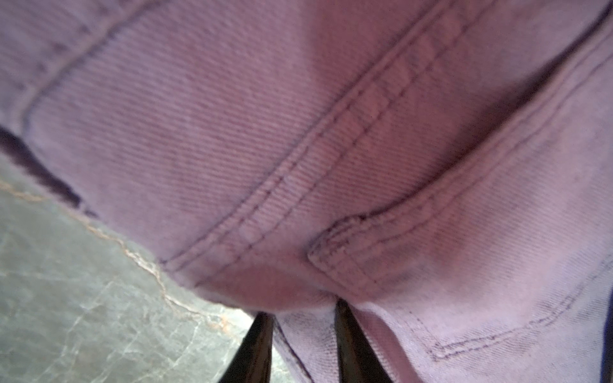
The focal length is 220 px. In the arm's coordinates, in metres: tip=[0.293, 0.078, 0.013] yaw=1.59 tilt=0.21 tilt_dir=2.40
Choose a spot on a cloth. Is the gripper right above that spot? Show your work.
Cloth: pixel (275, 184)
Where the gripper would land: (301, 306)
Error right in the picture ≈ -0.010 m
Error up in the picture ≈ 0.057 m
Picture right, in the arm's axes = (cos(yaw), sin(yaw)) = (cos(1.59), sin(1.59)) = (-0.019, 1.000)
Picture up, in the arm's axes = (-sin(yaw), cos(yaw)) = (-1.000, -0.019)
Move = error right × picture right + error up × picture up = -0.010 × (-0.019, 1.000) + 0.057 × (-1.000, -0.019) = (-0.057, -0.011) m
Goal = tip + move = (0.293, 0.078) + (-0.057, -0.011) = (0.236, 0.067) m
Distance to move = √((-0.057)² + (-0.011)²) = 0.058 m
Lined up (within 0.02 m)? 0.058 ≥ 0.02, so no
